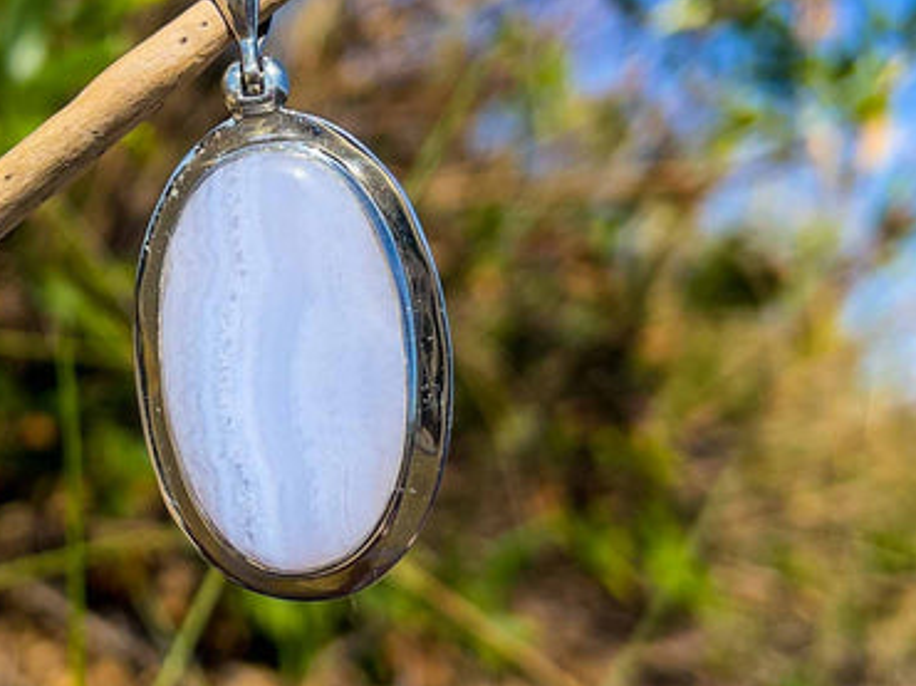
<question>how long is the silver bezel setting actually, not in the image
(in cm)</question>
<answer>3.8 cm</answer>
<question>What would you say the width of the silver bezel setting is? (in cm)</question>
<answer>2.4 cm</answer>
<question>What's the distance from my viewpoint to the pendant near x=288, y=335? (in cm)</question>
<answer>15.8 cm</answer>
